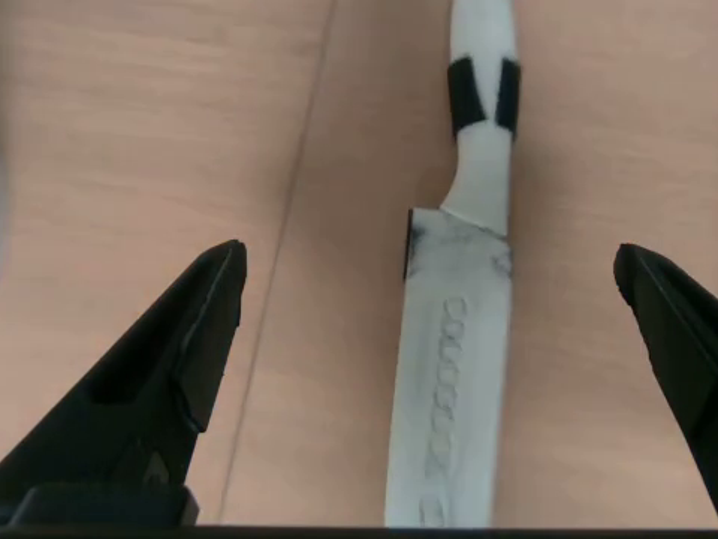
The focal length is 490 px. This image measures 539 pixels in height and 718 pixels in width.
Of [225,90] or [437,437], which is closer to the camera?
[437,437]

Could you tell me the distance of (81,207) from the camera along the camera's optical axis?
0.795ft

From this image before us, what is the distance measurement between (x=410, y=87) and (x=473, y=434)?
164 millimetres

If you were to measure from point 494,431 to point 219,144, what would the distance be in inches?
7.21

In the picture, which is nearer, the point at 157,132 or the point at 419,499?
the point at 419,499

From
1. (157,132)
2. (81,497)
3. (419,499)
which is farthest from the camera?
(157,132)

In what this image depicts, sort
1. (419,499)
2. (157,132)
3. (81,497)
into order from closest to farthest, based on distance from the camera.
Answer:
(81,497), (419,499), (157,132)

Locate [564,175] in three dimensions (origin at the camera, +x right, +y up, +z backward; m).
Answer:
(0.097, 0.044, -0.223)

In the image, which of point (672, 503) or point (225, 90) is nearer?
point (672, 503)

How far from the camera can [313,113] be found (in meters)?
0.24

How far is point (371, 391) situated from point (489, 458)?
2.21 inches

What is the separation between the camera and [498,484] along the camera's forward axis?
20.0 cm

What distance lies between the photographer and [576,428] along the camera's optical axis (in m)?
0.20

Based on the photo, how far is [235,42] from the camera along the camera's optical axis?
254mm

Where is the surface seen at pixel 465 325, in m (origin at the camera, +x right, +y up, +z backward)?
(0.044, -0.023, -0.200)

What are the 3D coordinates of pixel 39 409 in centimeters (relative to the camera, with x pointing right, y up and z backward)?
(-13.8, -6.1, -22.4)

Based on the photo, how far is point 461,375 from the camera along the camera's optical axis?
19.6cm

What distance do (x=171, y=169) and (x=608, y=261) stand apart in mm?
209

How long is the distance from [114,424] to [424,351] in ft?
0.46

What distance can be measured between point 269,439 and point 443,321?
89 millimetres

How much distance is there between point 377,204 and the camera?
0.23m

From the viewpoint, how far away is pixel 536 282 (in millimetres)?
215

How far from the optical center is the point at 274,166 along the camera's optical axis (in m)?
0.24
